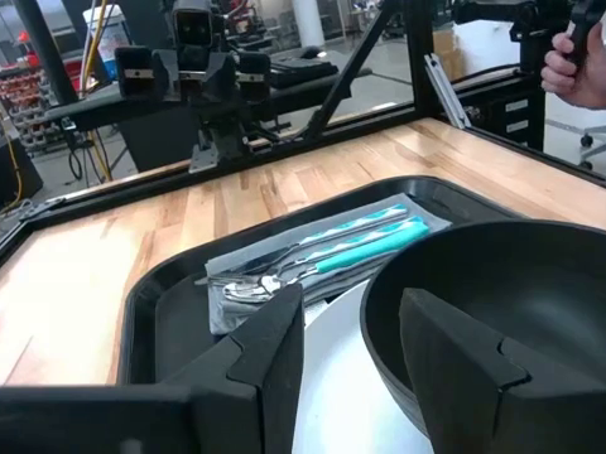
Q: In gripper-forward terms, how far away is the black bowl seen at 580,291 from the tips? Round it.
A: approximately 11 cm
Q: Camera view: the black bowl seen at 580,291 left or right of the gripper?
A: right
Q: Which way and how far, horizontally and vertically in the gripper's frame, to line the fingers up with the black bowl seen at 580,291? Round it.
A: right by 14 cm, then down by 6 cm
